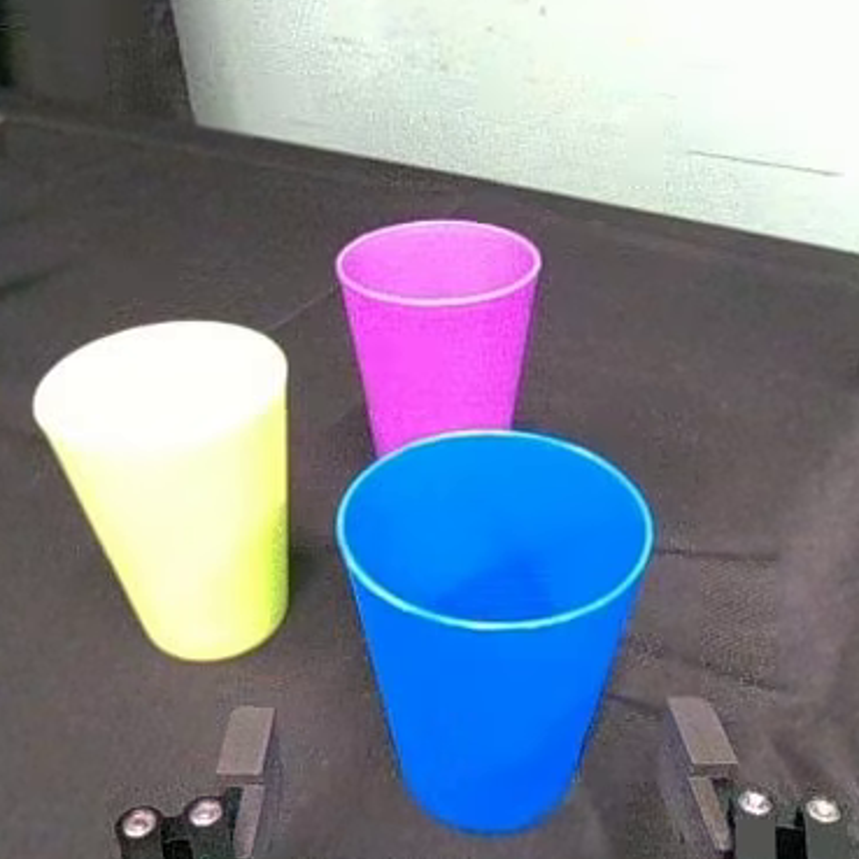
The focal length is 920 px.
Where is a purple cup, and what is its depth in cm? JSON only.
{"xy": [415, 275], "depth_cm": 31.7}
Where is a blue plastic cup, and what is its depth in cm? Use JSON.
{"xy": [492, 545], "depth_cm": 22.5}
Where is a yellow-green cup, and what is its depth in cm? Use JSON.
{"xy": [199, 438], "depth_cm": 20.8}
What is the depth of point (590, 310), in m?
0.433
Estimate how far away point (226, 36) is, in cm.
97.7
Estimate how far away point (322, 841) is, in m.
0.222
